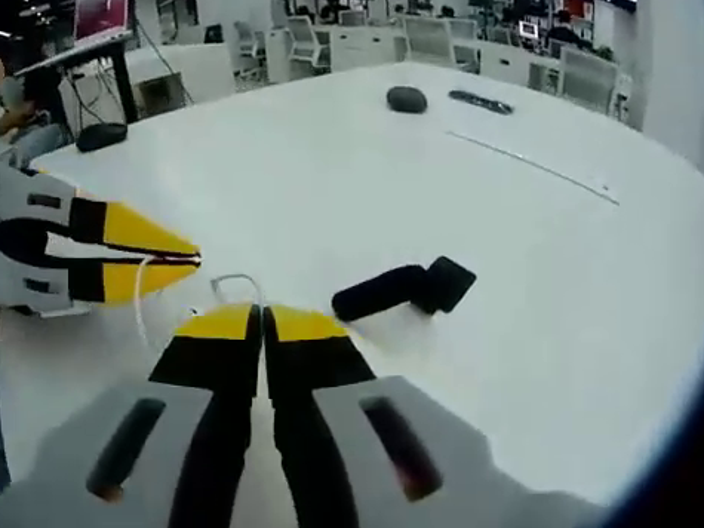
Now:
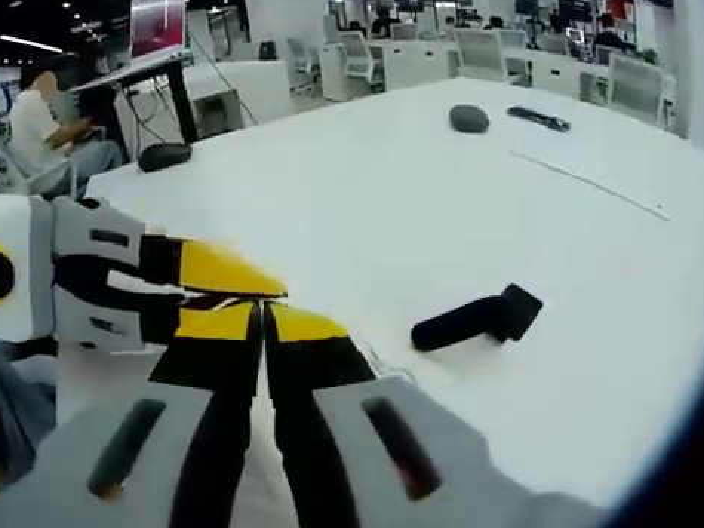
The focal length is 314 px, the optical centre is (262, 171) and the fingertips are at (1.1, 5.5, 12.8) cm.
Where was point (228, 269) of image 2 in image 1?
[146, 227]
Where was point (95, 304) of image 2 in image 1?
[28, 264]
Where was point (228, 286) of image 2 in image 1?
[145, 244]
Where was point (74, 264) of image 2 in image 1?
[12, 228]
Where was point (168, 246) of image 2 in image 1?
[95, 208]
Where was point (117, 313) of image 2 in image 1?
[48, 272]
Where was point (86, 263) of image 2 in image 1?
[23, 227]
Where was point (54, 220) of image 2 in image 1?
out of view
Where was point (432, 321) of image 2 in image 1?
[352, 289]
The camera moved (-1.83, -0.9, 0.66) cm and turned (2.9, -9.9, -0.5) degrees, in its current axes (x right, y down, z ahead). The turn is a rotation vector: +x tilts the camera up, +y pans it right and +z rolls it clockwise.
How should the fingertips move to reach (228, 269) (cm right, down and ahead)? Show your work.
In image 1: (146, 227)
Lens distortion: too large to triangulate
Estimated depth ≈ 15.3 cm
Right of the camera ≈ -1.7 cm
Down from the camera ≈ 5.0 cm
From the fingertips = (right, down, depth) − fingertips = (-1.7, 5.0, 15.3) − (1.1, 5.5, 12.8) = (-2.8, -0.5, 2.5) cm
Is that point where the fingertips would close? no
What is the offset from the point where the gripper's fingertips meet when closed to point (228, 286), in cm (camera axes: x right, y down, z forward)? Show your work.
In image 1: (145, 244)
Lens distortion: too large to triangulate
Estimated depth ≈ 14.7 cm
Right of the camera ≈ -1.6 cm
Down from the camera ≈ 5.7 cm
From the fingertips = (right, down, depth) − fingertips = (-1.6, 5.7, 14.7) − (1.1, 5.5, 12.8) = (-2.7, 0.2, 1.9) cm
Is that point where the fingertips would close? no
